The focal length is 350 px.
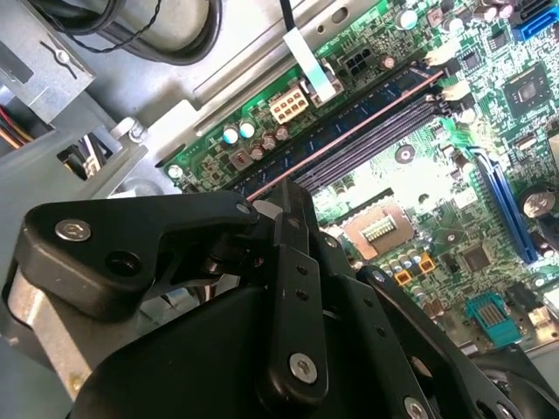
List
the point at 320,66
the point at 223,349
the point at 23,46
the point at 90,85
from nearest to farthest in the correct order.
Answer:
the point at 223,349
the point at 23,46
the point at 320,66
the point at 90,85

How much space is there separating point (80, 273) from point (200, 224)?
0.118 feet

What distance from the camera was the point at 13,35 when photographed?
0.435 ft

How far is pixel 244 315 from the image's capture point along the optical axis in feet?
0.26

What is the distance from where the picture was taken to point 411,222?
0.23 meters

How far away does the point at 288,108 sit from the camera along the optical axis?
0.597 ft

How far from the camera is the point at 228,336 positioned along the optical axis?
0.07m

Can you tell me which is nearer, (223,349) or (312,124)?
(223,349)

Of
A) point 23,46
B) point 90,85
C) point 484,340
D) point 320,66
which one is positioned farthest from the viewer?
point 484,340

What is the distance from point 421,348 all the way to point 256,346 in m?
0.05

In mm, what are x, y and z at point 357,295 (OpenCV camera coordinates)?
(21, 23, 91)

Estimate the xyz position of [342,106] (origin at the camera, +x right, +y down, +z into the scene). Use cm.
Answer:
(3.5, -5.6, 18.7)

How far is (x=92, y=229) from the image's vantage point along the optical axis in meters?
0.07

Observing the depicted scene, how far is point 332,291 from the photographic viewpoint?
0.321ft

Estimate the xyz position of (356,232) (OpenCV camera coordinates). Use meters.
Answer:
(0.053, 0.016, 0.233)

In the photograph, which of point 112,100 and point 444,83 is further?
point 112,100

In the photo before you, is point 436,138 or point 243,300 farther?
point 436,138

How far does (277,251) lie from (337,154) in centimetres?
11.8

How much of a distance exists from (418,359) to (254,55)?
16.8 cm

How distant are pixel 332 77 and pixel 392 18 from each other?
0.148 feet

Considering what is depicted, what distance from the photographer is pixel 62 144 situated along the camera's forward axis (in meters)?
0.15

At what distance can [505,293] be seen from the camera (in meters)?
0.27

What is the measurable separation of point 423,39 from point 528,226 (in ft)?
0.49
